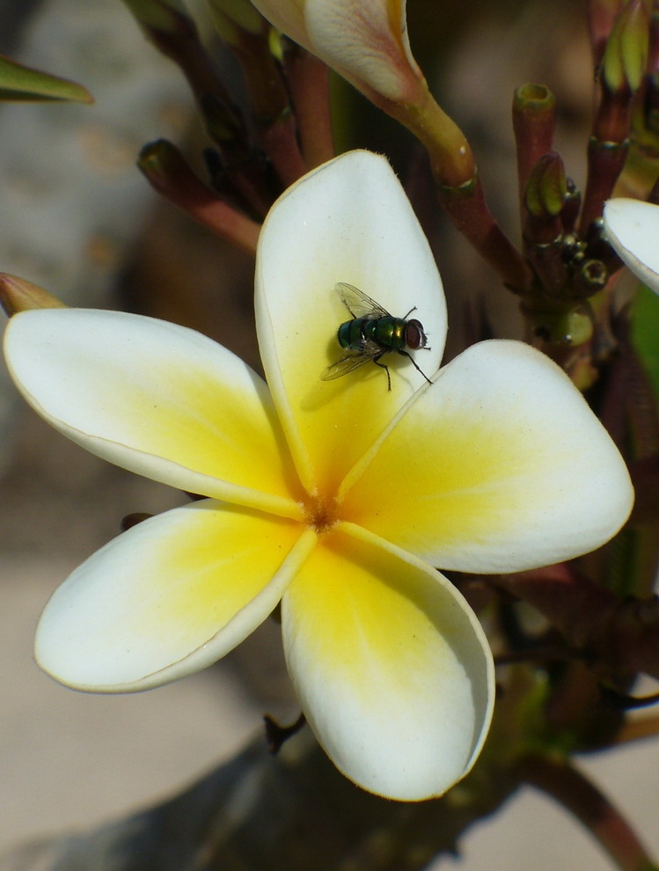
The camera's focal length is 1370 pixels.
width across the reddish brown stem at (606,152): 0.4 centimeters
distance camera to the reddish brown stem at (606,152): 15.8 centimeters
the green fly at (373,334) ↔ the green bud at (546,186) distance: 2.9 centimeters
